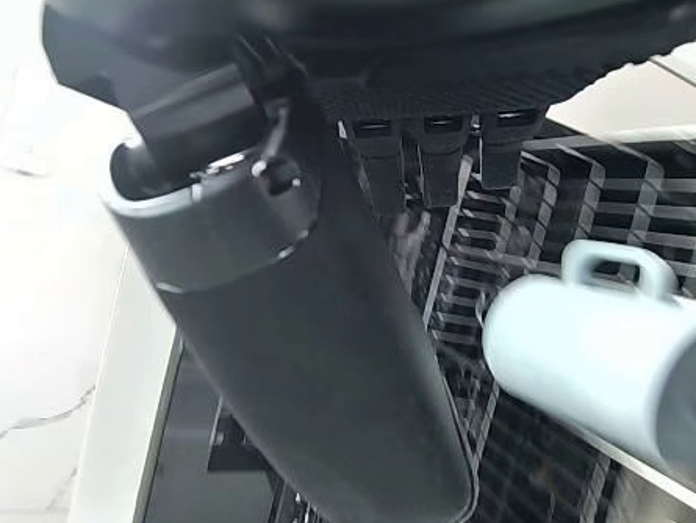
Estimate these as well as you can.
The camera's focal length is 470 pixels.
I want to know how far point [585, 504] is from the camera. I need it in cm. It's about 33.0 centimeters away.
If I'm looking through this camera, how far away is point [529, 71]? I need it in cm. Depth: 6.0 centimeters.
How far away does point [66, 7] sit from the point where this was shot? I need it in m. Close to 0.049 meters.
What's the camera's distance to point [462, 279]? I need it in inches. Roughly 15.8 inches.
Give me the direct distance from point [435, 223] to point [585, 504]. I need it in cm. 23.5 centimeters
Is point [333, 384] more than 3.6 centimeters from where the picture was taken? yes
